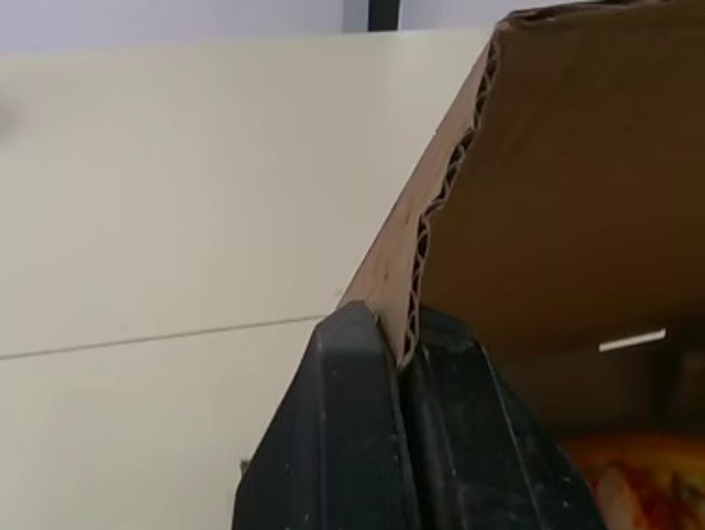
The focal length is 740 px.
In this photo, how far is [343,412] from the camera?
69 millimetres

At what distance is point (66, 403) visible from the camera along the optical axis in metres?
0.286

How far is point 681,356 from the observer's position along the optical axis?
0.879 ft

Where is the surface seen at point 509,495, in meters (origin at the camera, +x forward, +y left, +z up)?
(0.063, -0.013, -0.019)

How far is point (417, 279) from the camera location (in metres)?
0.079

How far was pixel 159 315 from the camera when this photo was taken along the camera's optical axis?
333mm

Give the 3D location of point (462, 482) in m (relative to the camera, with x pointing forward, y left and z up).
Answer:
(0.063, -0.009, -0.018)

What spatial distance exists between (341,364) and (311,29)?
87.3 centimetres

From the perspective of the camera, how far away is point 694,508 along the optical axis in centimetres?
23.8

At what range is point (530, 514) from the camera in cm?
6.1

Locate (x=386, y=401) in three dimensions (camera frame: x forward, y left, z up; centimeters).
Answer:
(7.0, -0.3, -1.3)

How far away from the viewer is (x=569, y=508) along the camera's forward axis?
0.206 feet

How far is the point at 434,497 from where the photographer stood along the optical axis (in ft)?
0.207

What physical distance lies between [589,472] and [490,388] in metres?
0.194
